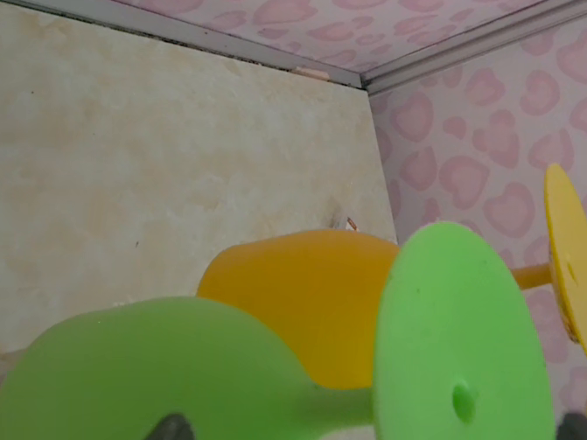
(1) How far off is point [371, 115] from whoever took this picture?
(1) 147.6 centimetres
(2) 84.2 centimetres
Solution: 2
(2) What's the range from the camera to point [486, 268]?
(1) 15.4 centimetres
(2) 7.5 centimetres
Solution: 1
(3) I need to know if point [138, 298] is closer than 30 centimetres to the camera.
(1) No
(2) Yes
Solution: 1
(4) Give the depth of point [61, 35] relative to the camera.
(1) 29.3 centimetres
(2) 46.5 centimetres
Solution: 2
(5) Please give distance of point [61, 35] from point [128, 80].
(1) 6.2 centimetres
(2) 11.8 centimetres
Solution: 1
(6) For this image, determine the depth of point [128, 80].
(1) 50.7 centimetres
(2) 23.2 centimetres
(3) 10.6 centimetres
(4) 4.9 centimetres
Solution: 1
